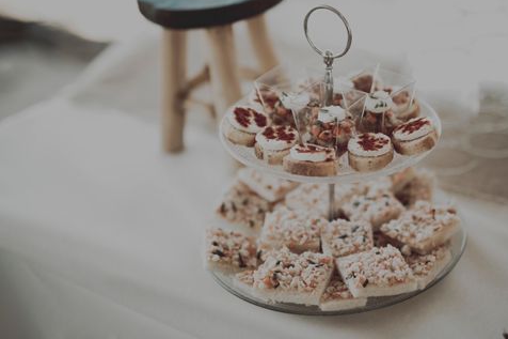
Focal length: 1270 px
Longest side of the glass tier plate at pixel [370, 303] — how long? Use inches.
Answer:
approx. 8.3 inches
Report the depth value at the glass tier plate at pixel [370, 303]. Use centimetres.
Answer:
approx. 110.3 centimetres
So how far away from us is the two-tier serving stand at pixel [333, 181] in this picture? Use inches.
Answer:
approx. 43.1 inches
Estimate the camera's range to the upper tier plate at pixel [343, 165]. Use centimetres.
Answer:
approx. 112.8 centimetres
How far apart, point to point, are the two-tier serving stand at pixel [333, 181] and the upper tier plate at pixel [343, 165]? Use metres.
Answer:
approx. 0.035 metres
